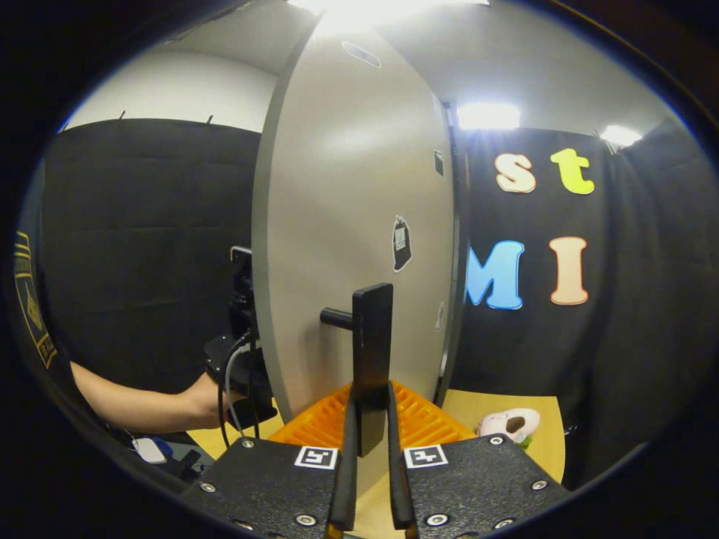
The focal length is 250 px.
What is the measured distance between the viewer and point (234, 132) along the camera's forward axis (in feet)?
2.644

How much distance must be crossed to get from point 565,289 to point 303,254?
0.974 meters

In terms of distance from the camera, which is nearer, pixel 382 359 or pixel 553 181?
pixel 382 359

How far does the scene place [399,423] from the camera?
8.9 cm

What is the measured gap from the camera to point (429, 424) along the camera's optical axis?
0.083m

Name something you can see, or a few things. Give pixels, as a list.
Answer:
- door (347, 246)
- forearm (144, 400)

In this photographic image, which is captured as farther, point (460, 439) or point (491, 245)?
point (491, 245)

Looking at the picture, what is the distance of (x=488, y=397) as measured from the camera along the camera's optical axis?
0.626 meters

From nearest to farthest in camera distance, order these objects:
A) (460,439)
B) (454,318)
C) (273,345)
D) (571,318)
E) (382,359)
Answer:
(460,439) < (273,345) < (382,359) < (454,318) < (571,318)

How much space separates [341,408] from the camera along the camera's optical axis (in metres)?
0.108

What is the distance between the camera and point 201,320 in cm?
84.3

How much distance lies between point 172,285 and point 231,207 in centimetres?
45.0

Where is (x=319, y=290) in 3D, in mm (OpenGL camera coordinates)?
(-22, -13, -128)

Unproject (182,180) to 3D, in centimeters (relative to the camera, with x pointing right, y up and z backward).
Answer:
(-72.3, 41.2, -70.2)

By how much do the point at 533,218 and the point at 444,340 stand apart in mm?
754

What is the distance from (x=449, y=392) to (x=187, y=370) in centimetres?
109.5

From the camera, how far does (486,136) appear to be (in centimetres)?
87.0

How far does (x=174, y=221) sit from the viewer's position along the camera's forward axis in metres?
0.720
